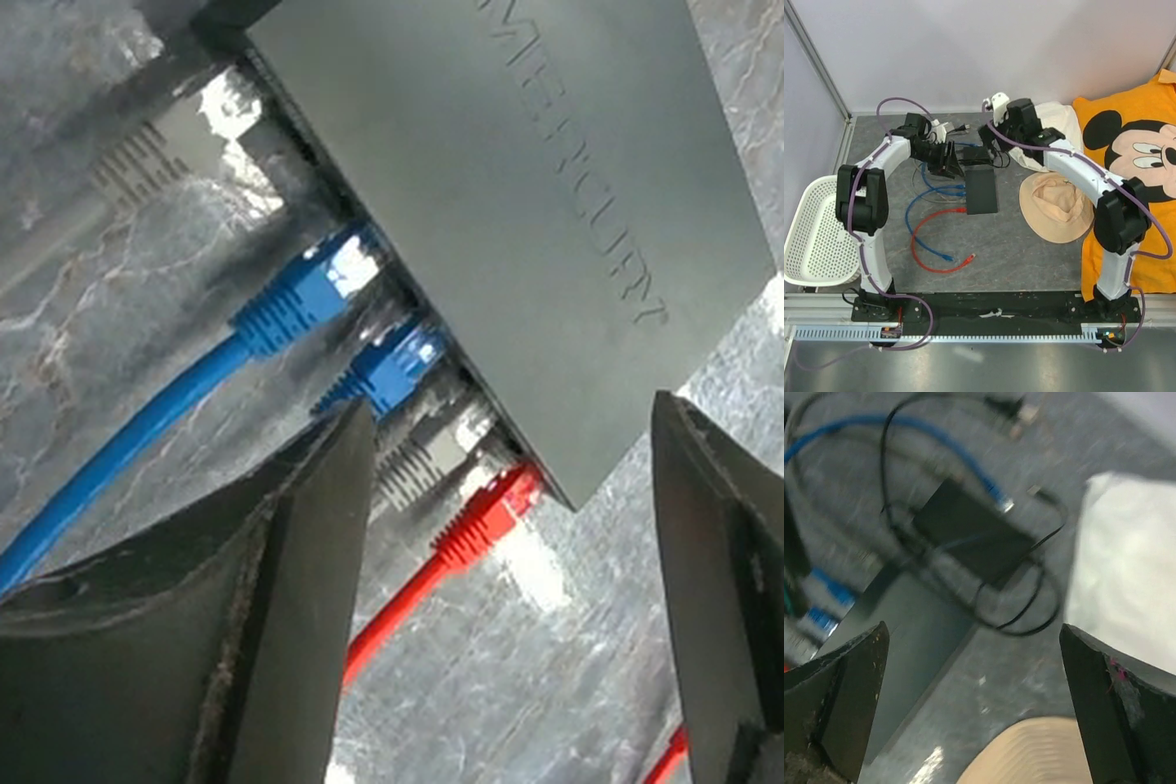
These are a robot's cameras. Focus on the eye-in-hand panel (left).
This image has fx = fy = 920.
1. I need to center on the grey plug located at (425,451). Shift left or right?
left
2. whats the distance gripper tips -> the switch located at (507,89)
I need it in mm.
80
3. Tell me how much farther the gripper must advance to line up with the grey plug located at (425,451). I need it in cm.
3.5
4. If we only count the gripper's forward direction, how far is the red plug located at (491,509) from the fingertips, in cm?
3.2
